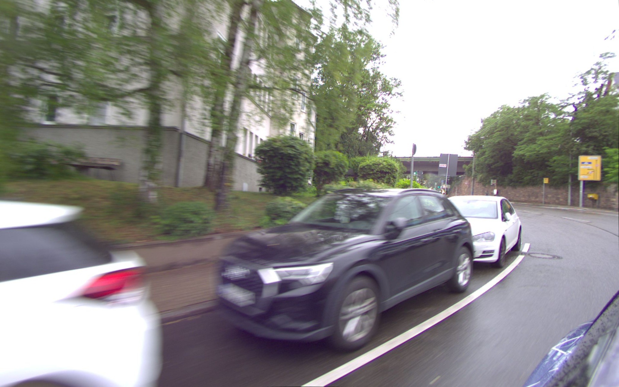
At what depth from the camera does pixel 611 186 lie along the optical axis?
3291 centimetres

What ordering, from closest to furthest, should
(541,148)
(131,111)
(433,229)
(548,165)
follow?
(433,229), (131,111), (541,148), (548,165)

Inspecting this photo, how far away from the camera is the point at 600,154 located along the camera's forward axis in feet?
109

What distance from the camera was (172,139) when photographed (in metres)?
10.2

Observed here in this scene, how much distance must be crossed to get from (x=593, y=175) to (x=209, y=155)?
4078 cm

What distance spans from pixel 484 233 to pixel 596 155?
125 ft

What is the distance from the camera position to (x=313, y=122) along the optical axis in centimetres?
754

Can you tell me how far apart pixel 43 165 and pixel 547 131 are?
2206 inches

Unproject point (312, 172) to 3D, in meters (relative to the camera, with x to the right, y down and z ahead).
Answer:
(0.23, -0.56, 10.81)

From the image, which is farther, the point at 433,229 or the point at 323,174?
the point at 323,174

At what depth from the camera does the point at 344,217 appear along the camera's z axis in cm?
438

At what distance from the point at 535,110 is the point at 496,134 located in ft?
18.0

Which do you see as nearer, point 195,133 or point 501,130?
point 195,133

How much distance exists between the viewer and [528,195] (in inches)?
1830

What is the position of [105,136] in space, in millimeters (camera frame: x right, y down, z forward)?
(-6682, -1721, 10683)

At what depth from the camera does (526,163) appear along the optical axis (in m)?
47.3

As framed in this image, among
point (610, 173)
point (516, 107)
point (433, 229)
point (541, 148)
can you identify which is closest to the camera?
point (433, 229)

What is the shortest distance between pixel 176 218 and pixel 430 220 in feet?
13.8

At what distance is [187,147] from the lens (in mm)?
10962

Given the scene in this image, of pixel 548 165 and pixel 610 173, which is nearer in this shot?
pixel 610 173

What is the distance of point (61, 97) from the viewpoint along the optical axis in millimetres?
4557

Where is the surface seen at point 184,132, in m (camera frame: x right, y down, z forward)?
(-4.01, -1.84, 10.64)

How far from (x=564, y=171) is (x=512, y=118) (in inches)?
378
